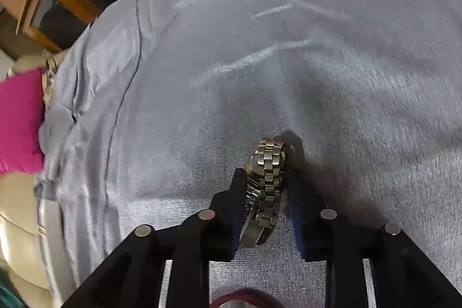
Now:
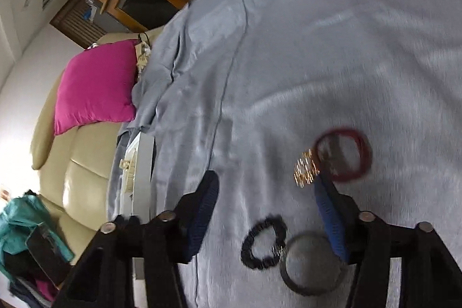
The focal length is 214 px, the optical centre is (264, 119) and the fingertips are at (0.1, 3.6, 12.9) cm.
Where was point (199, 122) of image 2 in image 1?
[88, 204]
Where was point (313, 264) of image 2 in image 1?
out of view
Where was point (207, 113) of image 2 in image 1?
[93, 193]
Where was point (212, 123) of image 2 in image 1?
[99, 210]
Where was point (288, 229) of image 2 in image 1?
out of view
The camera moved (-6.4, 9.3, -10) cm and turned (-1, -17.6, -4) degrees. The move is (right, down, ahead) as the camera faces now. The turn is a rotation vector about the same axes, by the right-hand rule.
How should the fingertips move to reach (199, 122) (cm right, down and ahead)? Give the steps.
In image 1: (88, 204)
Lens distortion: too large to triangulate
Estimated depth ~ 37.0 cm
Right of the camera ~ -11.5 cm
Down from the camera ~ 0.5 cm
Offset = (right, down, depth) - fingertips = (-11.5, 0.5, 37.0) - (0.1, 3.6, 12.9) = (-11.6, -3.1, 24.1) cm
If I closed now, would that point be between the fingertips? no
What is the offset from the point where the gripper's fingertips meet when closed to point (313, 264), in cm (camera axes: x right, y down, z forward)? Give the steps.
In image 1: out of view, so can't triangulate
Estimated depth ~ 15.8 cm
Right of the camera ~ 4.5 cm
Down from the camera ~ 13.2 cm
Offset = (right, down, depth) - fingertips = (4.5, 13.2, 15.8) - (0.1, 3.6, 12.9) = (4.4, 9.6, 2.9) cm
If I closed now, would that point be between the fingertips? no
